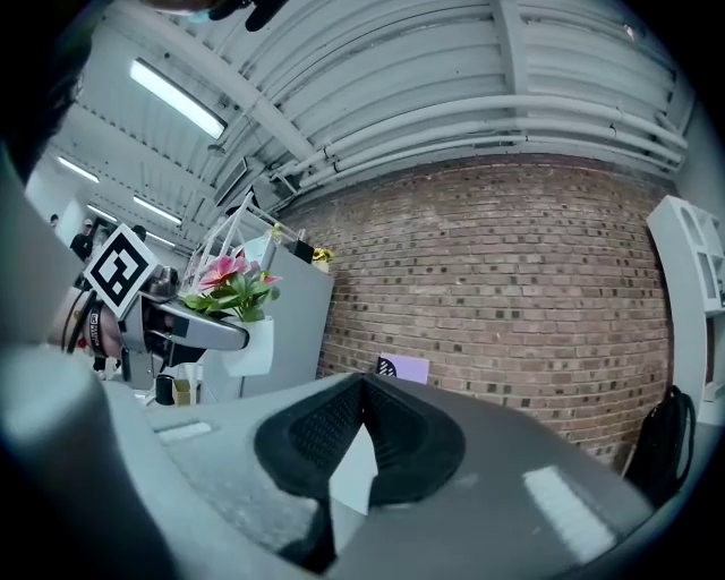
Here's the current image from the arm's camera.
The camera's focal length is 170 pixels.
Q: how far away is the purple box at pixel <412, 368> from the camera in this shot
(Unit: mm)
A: 762 millimetres
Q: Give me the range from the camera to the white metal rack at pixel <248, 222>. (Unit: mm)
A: 1258 millimetres
